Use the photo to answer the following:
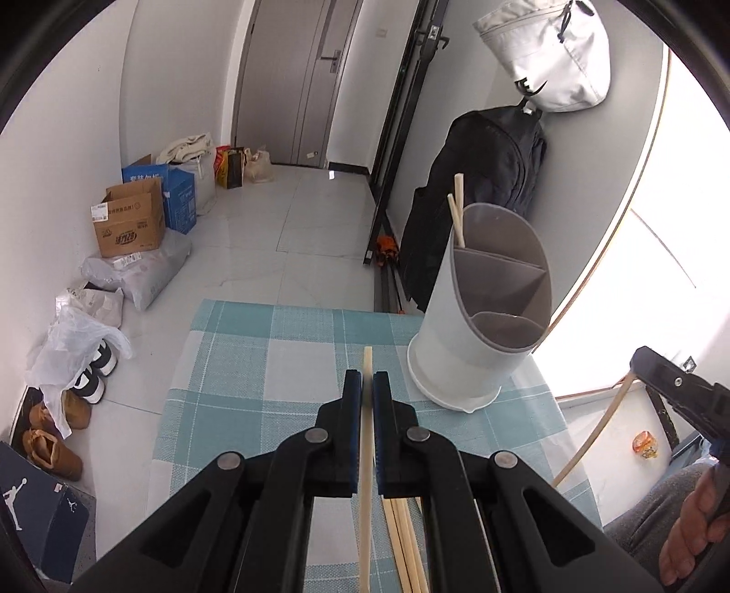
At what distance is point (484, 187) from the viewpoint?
1.302ft

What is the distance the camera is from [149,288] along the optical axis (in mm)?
728

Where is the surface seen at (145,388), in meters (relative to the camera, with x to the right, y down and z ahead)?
(-0.586, 0.206, 0.565)

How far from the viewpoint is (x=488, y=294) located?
0.244 m

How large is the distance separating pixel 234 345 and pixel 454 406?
0.227 m

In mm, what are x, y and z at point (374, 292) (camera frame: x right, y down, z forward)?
(39, -74, 1061)

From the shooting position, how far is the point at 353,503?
18.1 cm

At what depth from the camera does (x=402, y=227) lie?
1240 millimetres

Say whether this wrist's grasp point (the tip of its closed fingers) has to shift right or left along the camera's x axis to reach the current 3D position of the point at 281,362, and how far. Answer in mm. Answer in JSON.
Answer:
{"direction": "left", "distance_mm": 82}

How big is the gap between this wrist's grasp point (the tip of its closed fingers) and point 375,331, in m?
0.199

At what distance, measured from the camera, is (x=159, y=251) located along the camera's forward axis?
79.8cm

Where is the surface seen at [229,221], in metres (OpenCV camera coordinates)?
(-0.675, -0.455, 1.244)

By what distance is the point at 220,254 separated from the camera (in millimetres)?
1039

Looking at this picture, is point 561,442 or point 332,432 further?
point 561,442

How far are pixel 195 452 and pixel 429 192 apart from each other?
605mm

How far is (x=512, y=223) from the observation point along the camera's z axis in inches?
9.32

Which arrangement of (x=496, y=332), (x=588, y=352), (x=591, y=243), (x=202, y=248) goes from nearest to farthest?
(x=496, y=332), (x=591, y=243), (x=588, y=352), (x=202, y=248)

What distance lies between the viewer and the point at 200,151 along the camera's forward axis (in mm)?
978

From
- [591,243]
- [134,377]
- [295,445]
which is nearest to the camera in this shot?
[295,445]

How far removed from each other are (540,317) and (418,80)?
0.868 m

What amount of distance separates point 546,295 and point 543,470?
0.608ft

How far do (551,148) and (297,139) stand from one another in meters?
2.181

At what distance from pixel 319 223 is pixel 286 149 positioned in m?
1.204

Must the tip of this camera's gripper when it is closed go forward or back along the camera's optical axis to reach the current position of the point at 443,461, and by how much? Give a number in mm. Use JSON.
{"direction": "back", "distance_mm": 66}

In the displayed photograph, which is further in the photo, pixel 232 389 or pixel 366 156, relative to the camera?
pixel 366 156

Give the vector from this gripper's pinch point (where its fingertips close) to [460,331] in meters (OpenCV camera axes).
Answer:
(0.074, -0.019, 0.077)

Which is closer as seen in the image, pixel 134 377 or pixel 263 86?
pixel 134 377
